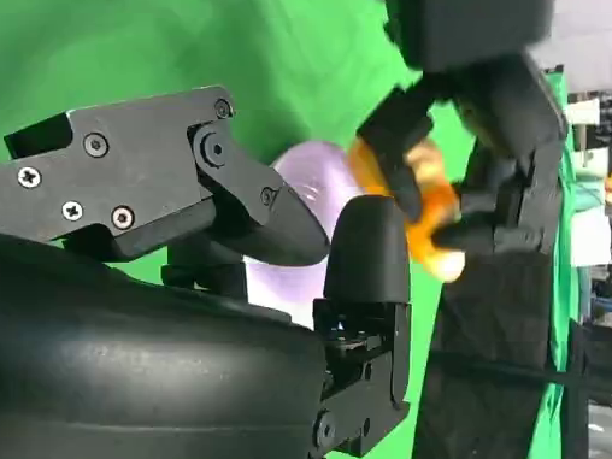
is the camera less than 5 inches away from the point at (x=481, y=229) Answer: No
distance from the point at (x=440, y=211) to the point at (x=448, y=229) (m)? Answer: 0.01 meters
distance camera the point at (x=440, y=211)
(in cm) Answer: 26 centimeters
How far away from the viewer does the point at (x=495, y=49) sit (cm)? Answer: 17 centimeters
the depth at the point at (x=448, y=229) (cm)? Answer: 26 centimeters
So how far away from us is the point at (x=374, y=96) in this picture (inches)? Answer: 17 inches
